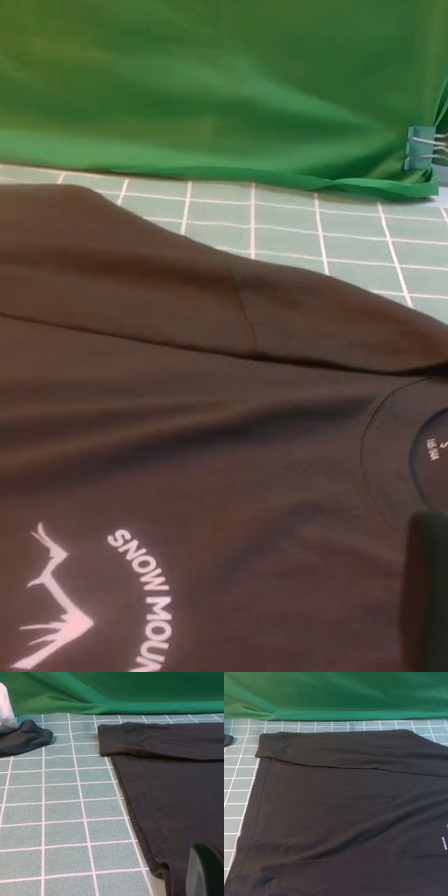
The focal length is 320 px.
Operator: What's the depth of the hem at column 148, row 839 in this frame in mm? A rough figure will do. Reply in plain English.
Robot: Roughly 346 millimetres.
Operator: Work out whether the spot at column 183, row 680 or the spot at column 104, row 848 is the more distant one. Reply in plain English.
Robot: the spot at column 183, row 680
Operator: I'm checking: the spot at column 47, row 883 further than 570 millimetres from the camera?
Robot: no
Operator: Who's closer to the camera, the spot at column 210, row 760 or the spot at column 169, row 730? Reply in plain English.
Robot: The nearer one is the spot at column 210, row 760.
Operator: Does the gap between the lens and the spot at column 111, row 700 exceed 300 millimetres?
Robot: yes
